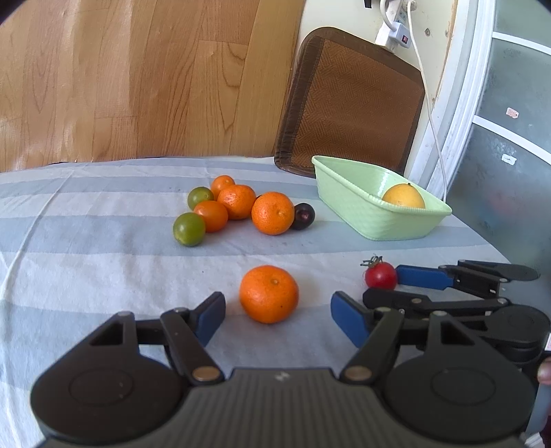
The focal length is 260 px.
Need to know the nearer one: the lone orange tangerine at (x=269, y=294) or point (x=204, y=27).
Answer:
the lone orange tangerine at (x=269, y=294)
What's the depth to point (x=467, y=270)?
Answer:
17.4 cm
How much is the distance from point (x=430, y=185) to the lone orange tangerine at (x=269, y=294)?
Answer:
69.3 cm
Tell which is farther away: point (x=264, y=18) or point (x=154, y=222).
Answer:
point (x=264, y=18)
